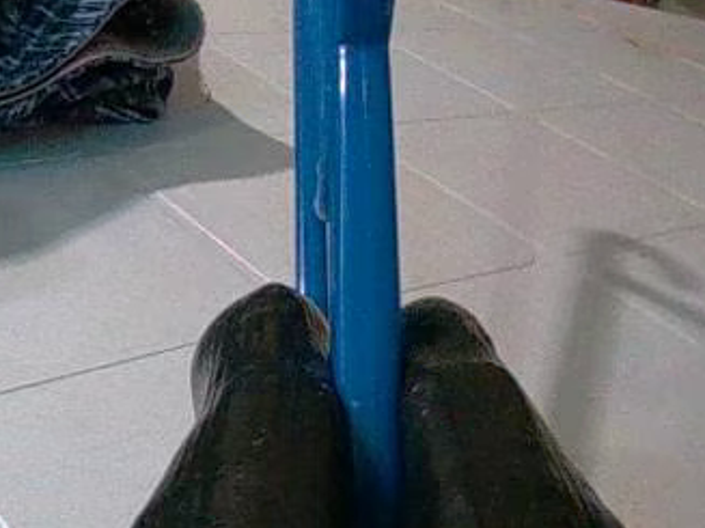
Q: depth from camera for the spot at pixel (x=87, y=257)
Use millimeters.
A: 218 mm.
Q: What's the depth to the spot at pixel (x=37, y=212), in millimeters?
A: 228 mm.
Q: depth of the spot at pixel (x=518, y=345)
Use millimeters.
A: 230 mm.
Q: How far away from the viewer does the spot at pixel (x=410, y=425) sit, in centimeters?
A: 7.3 cm.
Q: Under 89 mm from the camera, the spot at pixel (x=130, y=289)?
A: No.
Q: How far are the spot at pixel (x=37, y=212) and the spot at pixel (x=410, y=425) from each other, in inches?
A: 7.1 in.
